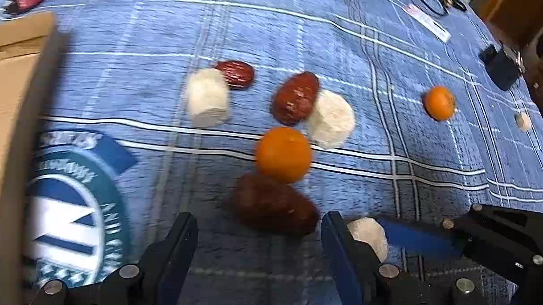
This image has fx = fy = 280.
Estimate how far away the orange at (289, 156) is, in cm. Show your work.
Actual size ≈ 3.2 cm
Opposite edges: (258, 141), (310, 166)
Size in pixels = √((310 - 258)² + (166 - 141)²) = 58 px
Distance = focal length × actual size / size in pixels = 280 × 3.2 / 58 = 15.4 cm
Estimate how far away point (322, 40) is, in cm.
23.9
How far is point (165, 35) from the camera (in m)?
0.21
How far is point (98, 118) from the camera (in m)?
0.16
